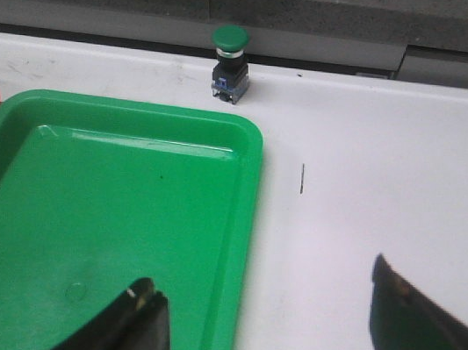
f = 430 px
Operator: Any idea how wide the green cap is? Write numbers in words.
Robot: Four centimetres
